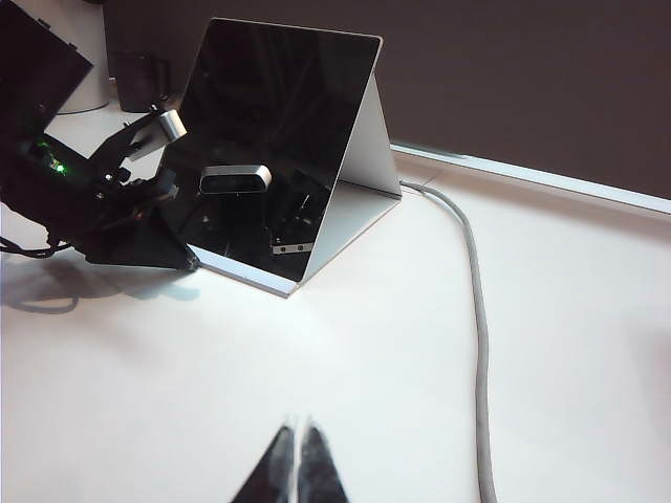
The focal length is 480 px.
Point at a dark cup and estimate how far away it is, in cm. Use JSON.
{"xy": [143, 73], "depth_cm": 84.5}
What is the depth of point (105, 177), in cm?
35.5
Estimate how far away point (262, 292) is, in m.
0.40
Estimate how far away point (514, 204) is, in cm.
61.1
